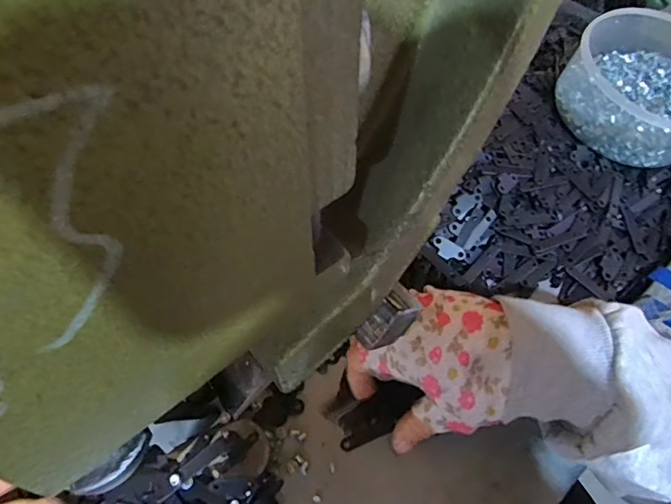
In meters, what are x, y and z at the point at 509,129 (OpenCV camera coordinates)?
(0.170, -0.121, 0.477)

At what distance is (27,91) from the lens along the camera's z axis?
0.171 ft

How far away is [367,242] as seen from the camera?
160 mm

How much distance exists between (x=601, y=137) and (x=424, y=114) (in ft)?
1.296

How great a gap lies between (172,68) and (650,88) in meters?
0.544

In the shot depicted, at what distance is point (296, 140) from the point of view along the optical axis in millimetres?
90

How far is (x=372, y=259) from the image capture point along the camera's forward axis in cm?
16.0

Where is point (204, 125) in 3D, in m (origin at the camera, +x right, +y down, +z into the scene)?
(-0.020, -0.019, 0.073)

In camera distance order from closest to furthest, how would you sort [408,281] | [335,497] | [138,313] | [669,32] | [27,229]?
[27,229], [138,313], [335,497], [408,281], [669,32]

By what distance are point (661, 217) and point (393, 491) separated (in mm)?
335

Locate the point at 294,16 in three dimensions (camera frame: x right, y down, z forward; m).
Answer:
(-0.006, -0.035, 0.071)

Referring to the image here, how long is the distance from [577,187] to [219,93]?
1.470 feet

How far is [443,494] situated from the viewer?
0.330m

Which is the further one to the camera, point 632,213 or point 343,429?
point 632,213

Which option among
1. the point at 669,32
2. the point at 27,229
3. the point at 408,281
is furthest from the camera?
the point at 669,32

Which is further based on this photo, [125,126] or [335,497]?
[335,497]

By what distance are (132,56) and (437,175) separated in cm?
10.2

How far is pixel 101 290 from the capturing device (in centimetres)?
8.1

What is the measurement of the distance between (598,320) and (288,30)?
0.904ft

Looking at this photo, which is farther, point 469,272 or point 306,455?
point 469,272

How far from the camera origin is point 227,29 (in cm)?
6.4

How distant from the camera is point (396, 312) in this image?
0.571 ft

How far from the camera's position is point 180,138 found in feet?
0.235
